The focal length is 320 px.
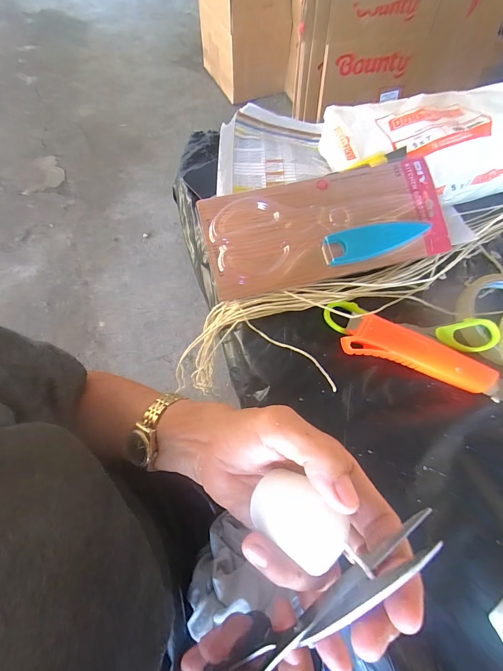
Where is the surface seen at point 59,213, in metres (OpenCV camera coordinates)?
(-0.820, -0.519, 1.358)

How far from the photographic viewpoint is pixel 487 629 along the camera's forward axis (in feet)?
0.686

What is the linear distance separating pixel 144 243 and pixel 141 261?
10.1 centimetres

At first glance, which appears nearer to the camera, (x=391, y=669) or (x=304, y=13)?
(x=391, y=669)

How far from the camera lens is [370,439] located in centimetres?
25.8

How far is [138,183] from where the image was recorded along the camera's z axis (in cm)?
142.7

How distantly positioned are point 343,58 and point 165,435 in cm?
146.7

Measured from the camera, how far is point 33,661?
14.7 centimetres

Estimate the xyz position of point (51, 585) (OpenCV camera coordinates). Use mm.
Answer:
(-103, 129, 164)

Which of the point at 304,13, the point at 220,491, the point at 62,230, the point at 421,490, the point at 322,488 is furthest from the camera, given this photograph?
the point at 62,230

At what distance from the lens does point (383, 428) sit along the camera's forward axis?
26.3 centimetres

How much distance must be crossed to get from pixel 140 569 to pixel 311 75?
1580 mm

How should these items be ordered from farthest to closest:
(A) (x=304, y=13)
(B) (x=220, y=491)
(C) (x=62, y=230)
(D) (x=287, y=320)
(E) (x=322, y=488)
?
(C) (x=62, y=230) → (A) (x=304, y=13) → (D) (x=287, y=320) → (B) (x=220, y=491) → (E) (x=322, y=488)

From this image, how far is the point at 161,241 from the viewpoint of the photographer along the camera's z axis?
1.286 meters

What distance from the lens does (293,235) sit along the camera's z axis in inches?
12.06

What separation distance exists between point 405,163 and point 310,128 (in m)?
0.149

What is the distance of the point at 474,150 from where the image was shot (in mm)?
337

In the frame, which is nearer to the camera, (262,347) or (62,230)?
(262,347)

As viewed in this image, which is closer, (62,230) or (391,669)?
(391,669)

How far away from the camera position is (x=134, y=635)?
0.217 m

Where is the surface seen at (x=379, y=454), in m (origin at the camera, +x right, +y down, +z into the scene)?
(0.102, 0.094, 0.252)

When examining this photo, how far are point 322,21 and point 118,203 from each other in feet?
3.236

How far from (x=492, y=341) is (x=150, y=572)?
34.6cm
